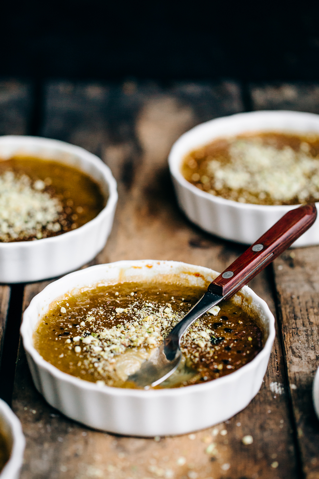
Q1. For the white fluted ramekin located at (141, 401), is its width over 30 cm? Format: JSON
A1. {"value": false}

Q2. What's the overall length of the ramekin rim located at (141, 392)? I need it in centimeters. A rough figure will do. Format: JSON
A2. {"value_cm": 12}

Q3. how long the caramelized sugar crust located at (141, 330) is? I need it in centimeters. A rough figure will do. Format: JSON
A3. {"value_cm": 12}

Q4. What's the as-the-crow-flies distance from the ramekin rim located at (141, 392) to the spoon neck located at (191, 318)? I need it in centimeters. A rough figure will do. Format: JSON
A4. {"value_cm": 6}

